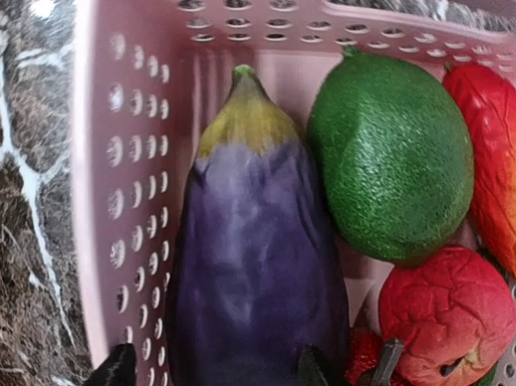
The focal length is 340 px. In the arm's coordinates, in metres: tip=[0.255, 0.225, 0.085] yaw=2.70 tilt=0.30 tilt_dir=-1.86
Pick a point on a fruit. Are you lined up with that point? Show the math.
Fruit: pixel (387, 133)
Going straight down, the gripper lands at: (217, 358)
Error right in the image ≈ 0.053 m
Error up in the image ≈ 0.068 m
Image right, in the arm's axes = (cos(yaw), sin(yaw)) = (cos(2.70), sin(2.70)) = (-0.904, 0.427)
Image up, in the arm's axes = (-sin(yaw), cos(yaw)) = (-0.427, -0.904)
Move = error right × image right + error up × image up = 0.053 × (-0.904, 0.427) + 0.068 × (-0.427, -0.904) = (-0.077, -0.039) m
New position = tip + move = (0.255, 0.225) + (-0.077, -0.039) = (0.178, 0.186) m
Distance to move = √((-0.077)² + (-0.039)²) = 0.086 m
Lined up (within 0.02 m)? 0.086 ≥ 0.02, so no
